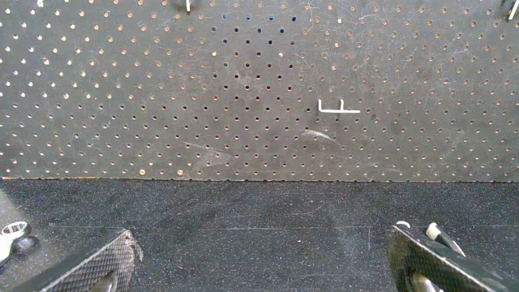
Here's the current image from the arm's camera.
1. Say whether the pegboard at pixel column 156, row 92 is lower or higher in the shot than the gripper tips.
higher
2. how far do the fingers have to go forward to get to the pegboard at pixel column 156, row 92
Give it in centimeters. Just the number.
25.0
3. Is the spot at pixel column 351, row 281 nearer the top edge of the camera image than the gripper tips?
no
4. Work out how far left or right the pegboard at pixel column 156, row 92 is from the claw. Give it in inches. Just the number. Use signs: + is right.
-5.1
